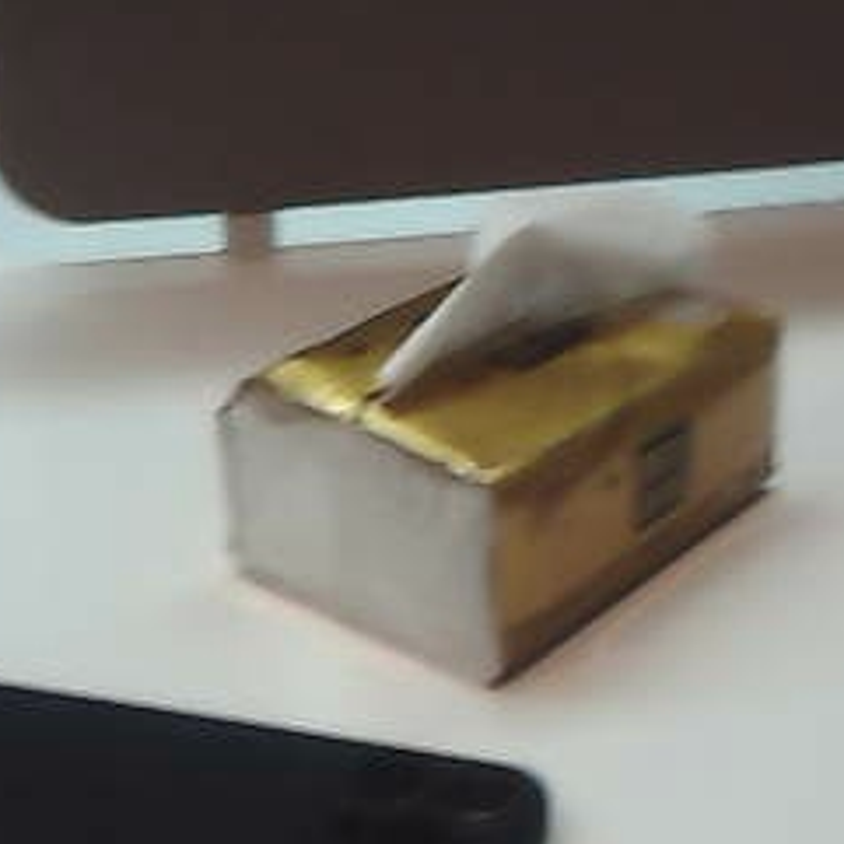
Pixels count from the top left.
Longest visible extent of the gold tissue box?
about 15.6 cm

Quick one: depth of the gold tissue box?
about 38.4 cm

